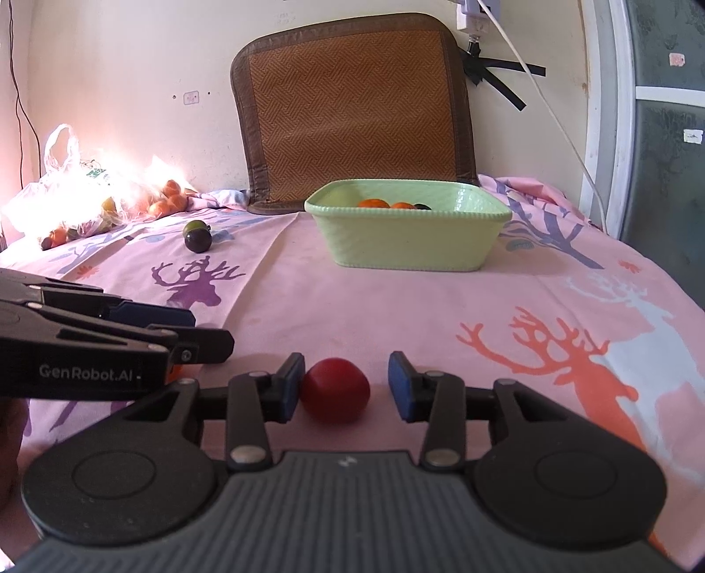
- the point at (348, 100) depth estimate: 48 centimeters
- the point at (243, 125) depth estimate: 51 centimeters
- the point at (539, 113) depth estimate: 46 centimeters
